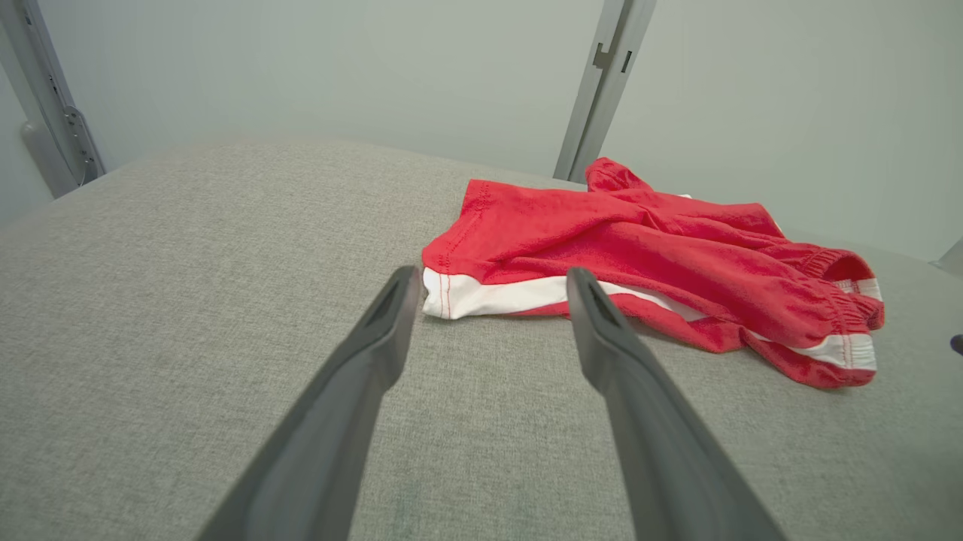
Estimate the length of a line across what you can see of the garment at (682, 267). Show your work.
Real span ~ 30.8 cm
Endpoints: (453, 225), (883, 304)
Apparent span = sqrt((883 - 453)**2 + (304 - 225)**2) = 437 px
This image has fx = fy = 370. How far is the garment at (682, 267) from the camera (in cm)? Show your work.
Distance from the camera = focal length * real span / apparent span = 370 * 30.8 / 437 = 26.1 cm
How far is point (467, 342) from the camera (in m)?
0.215
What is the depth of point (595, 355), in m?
0.081
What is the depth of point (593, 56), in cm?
62.3
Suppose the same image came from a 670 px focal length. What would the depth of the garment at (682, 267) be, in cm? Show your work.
Distance from the camera = focal length * real span / apparent span = 670 * 30.8 / 437 = 47.2 cm
